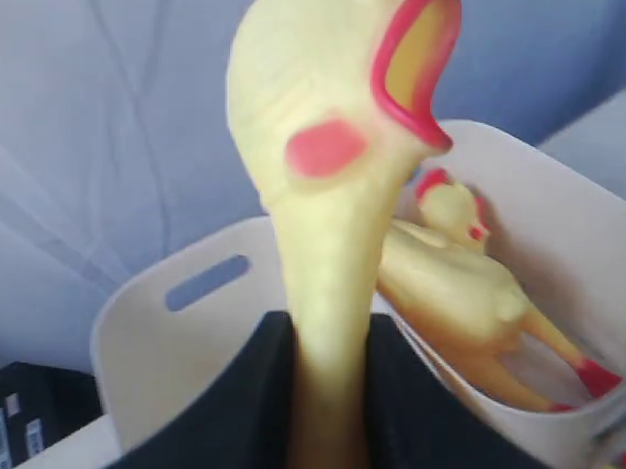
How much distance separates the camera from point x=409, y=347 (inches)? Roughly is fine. About 4 inches.
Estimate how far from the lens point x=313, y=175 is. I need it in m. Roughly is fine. About 0.10 meters.
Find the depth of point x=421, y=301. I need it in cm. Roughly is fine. Looks like 39 centimeters.
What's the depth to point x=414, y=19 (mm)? 104 millimeters or so.
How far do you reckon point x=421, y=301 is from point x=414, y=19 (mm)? Best guess: 304 millimeters.
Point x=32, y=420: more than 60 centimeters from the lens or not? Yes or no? Yes.
